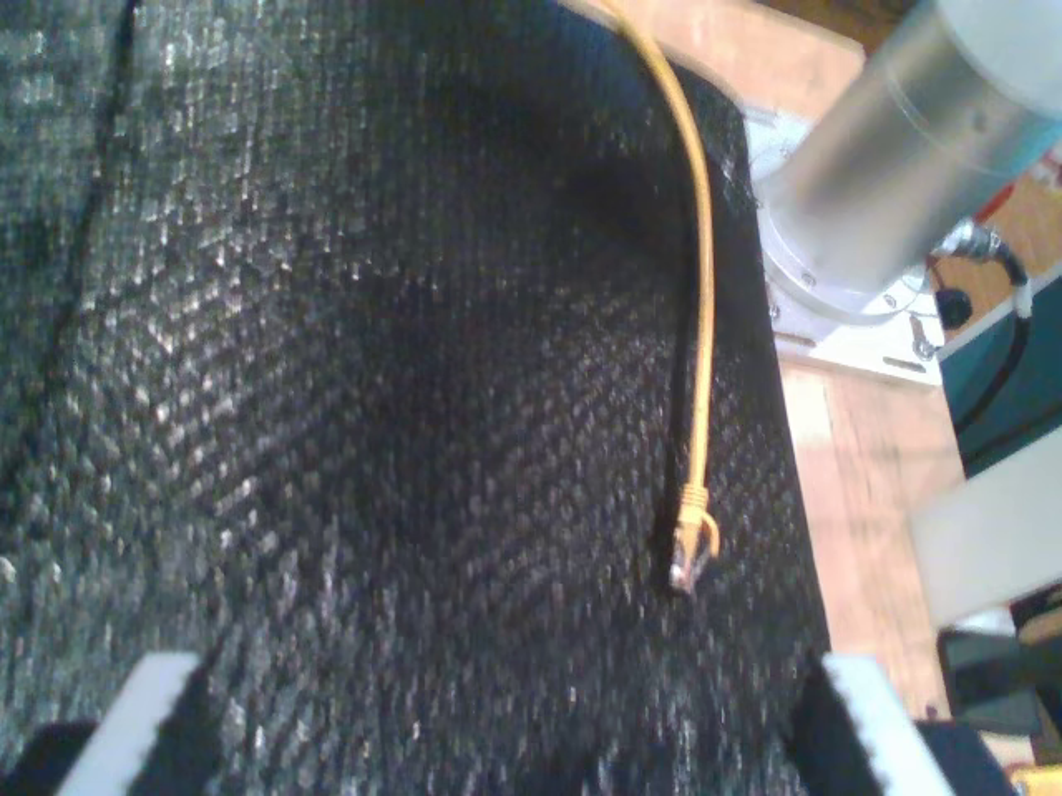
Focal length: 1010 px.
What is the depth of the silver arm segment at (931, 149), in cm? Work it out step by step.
True span ≈ 9.4 cm
Endpoints: (863, 69), (980, 206)
Apparent span = √((980 − 863)² + (206 − 69)²) = 180 px
Depth = focal length × true span ÷ apparent span = 1010 × 9.4 ÷ 180 = 52.7 cm
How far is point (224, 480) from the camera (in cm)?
31.1
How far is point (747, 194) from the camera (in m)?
0.489
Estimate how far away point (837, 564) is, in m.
0.478
